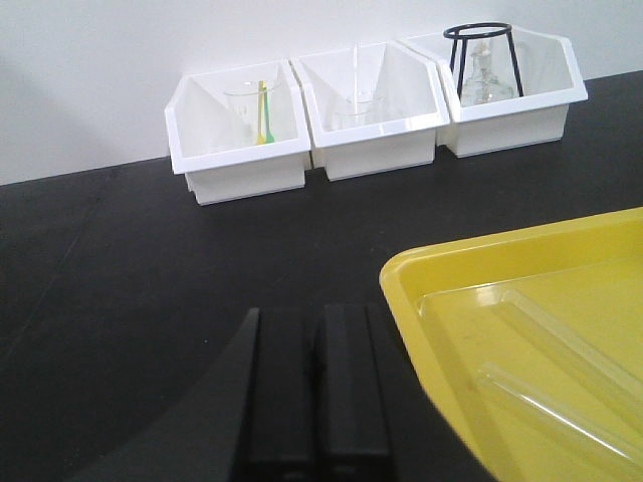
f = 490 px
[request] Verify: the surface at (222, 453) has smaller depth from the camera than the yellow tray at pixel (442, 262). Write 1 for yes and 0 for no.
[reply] 1
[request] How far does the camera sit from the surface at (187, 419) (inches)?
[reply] It's about 2.9 inches away.
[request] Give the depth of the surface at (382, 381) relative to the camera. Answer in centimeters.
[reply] It's roughly 8.5 centimeters from the lens.
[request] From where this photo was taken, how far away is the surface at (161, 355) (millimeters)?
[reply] I'd estimate 365 millimeters.
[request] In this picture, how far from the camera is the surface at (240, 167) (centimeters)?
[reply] 55.7 centimeters, roughly.
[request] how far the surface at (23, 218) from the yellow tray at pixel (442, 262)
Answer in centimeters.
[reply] Roughly 52.8 centimeters in a straight line.
